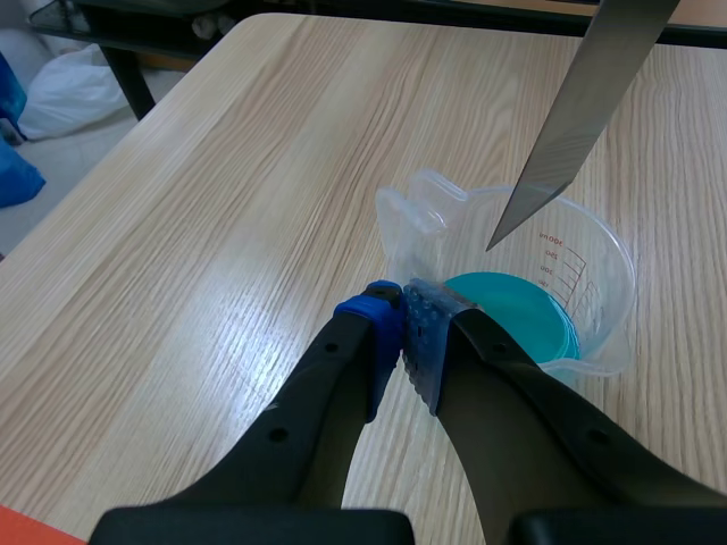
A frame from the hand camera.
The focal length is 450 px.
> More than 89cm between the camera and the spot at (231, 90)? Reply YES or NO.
NO
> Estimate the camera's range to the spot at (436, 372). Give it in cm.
~9.6cm
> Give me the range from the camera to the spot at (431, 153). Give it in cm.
~35.8cm
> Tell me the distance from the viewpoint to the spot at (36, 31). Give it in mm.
~1044mm
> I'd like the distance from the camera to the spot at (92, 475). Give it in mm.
~228mm
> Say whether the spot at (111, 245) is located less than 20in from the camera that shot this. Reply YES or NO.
YES
